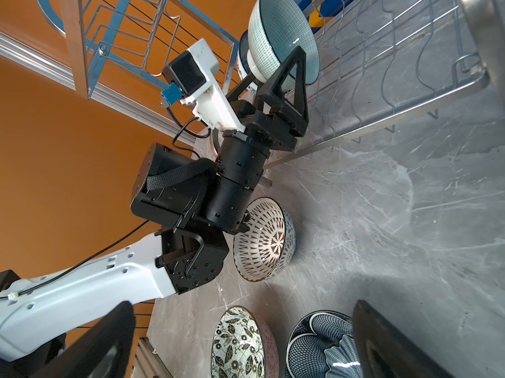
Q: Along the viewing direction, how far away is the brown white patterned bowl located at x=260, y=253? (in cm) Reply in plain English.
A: Around 36.1 cm.
